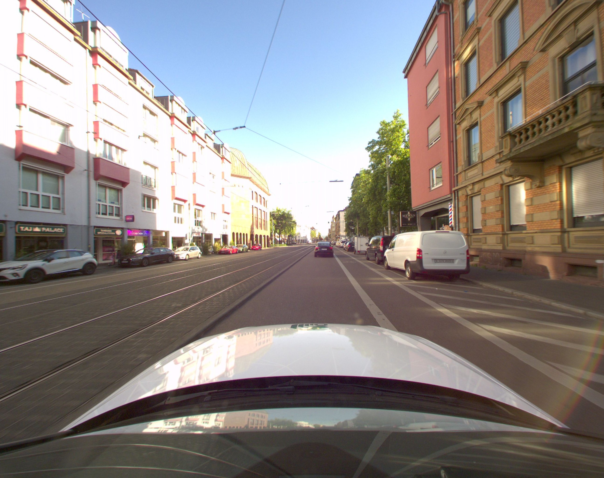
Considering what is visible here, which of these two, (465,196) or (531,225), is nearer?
(531,225)

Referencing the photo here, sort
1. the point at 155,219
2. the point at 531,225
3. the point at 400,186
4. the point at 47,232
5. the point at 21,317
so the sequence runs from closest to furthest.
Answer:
the point at 21,317 → the point at 531,225 → the point at 47,232 → the point at 155,219 → the point at 400,186

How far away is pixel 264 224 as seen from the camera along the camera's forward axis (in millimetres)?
65277

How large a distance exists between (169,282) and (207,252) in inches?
966

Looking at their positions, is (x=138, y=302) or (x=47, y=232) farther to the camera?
(x=47, y=232)

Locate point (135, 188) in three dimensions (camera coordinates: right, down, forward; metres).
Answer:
(-15.41, -4.34, 20.34)

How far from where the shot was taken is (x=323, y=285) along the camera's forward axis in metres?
7.81

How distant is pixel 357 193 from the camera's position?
135ft

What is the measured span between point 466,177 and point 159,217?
26318mm

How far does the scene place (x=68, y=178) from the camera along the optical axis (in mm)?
15016

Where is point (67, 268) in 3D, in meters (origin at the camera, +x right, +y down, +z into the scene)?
(-13.36, 1.68, 12.67)

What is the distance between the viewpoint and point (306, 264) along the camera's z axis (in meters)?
15.1

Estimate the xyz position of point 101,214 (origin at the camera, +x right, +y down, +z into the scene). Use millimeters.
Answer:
(-15831, -1749, 17460)

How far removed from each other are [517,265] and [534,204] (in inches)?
106

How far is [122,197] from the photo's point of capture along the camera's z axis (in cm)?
1901

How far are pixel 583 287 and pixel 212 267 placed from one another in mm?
15725

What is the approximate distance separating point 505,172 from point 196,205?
30953 mm

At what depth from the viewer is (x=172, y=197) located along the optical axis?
2500 centimetres

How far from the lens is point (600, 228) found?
6.41 m

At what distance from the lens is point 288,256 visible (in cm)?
2244

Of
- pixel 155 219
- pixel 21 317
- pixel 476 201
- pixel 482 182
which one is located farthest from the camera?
pixel 155 219

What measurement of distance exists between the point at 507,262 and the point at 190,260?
25541mm

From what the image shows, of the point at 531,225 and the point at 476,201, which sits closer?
the point at 531,225
